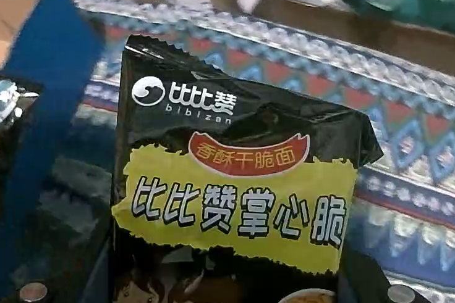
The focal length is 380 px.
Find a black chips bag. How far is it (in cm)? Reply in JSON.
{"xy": [234, 180], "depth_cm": 9.6}
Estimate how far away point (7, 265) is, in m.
0.28
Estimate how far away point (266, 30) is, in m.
0.33
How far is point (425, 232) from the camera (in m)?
0.26
